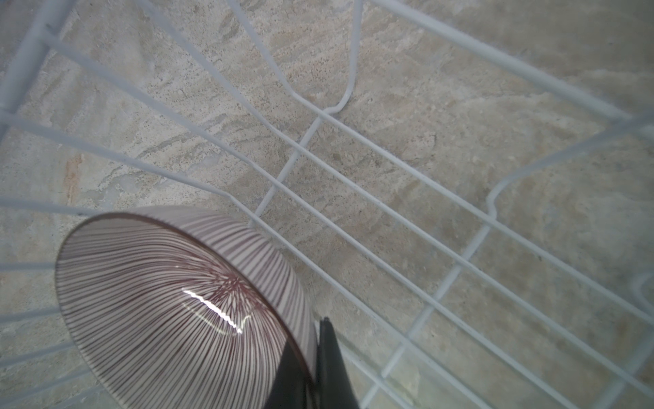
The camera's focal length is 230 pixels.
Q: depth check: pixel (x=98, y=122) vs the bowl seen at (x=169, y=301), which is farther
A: pixel (x=98, y=122)
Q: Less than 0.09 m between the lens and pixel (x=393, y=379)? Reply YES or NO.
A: NO
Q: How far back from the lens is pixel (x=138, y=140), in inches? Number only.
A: 7.8
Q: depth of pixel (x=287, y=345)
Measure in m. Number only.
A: 0.078
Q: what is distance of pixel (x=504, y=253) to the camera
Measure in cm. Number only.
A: 13.9
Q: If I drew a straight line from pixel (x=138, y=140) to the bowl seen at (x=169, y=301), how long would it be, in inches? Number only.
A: 5.5
